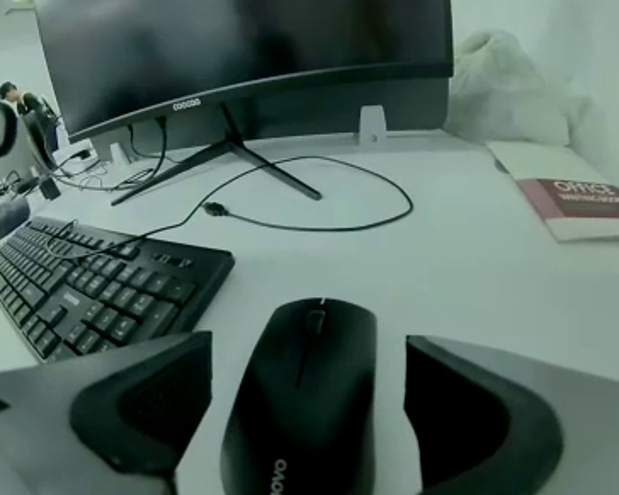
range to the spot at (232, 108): 37 cm
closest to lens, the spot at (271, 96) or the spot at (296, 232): the spot at (296, 232)
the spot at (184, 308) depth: 15 cm
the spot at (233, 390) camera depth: 13 cm
